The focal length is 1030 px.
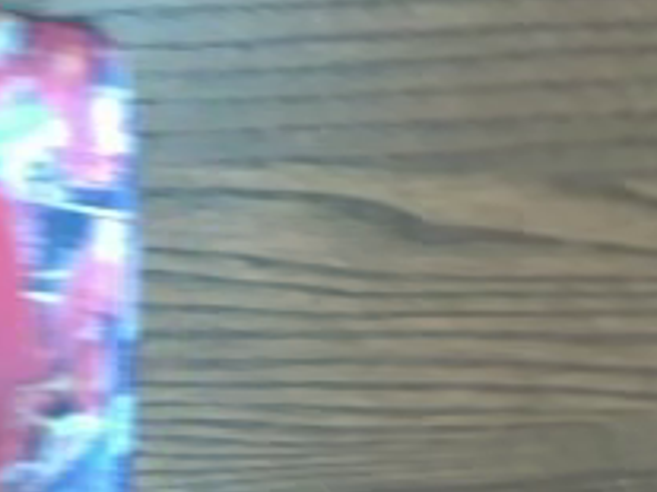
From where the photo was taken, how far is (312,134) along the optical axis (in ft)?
0.705

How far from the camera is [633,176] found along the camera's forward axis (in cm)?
25.0

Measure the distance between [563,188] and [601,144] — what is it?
0.55 inches

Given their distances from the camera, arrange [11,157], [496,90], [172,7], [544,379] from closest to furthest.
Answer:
[11,157] → [172,7] → [496,90] → [544,379]

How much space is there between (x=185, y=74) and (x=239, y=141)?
0.058ft

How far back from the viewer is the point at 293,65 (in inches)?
8.26

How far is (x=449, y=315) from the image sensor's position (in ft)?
0.781

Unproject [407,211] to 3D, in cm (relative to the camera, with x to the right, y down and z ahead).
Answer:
(1.7, -0.8, 22.8)

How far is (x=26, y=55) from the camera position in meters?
0.137

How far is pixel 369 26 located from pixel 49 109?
3.69 inches

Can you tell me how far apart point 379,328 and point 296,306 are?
0.021 m

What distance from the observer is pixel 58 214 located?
14.0 cm

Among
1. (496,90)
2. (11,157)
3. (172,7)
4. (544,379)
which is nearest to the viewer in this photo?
(11,157)

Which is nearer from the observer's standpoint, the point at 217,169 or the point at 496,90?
the point at 217,169

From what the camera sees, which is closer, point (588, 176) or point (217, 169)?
point (217, 169)

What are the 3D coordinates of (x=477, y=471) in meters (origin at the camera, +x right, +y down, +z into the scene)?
(0.034, 0.053, 0.251)

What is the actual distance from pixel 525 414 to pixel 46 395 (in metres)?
0.139

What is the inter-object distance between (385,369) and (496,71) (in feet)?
0.230

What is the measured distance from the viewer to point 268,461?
22.8 cm

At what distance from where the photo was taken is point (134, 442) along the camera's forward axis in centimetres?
21.5

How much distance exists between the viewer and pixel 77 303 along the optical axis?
145 millimetres

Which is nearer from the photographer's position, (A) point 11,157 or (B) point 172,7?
(A) point 11,157

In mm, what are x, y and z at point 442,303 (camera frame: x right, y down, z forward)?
(25, 12, 236)
